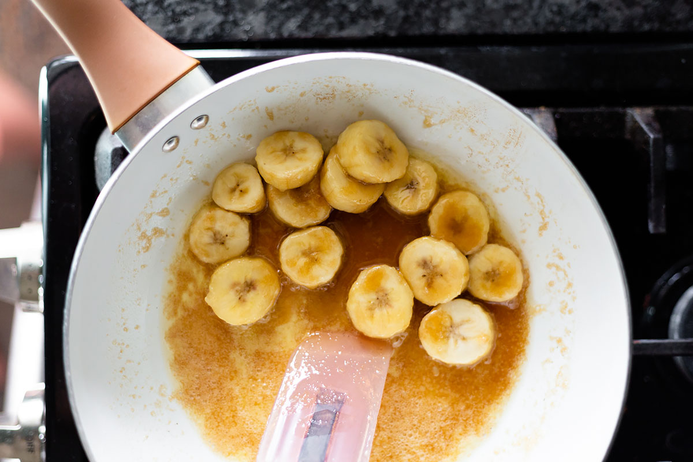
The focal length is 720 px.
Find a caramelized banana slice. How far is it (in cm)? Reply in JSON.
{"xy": [457, 332], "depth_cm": 29.1}
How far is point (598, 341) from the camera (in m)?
0.274
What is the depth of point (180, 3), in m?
0.297
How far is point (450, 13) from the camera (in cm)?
29.4
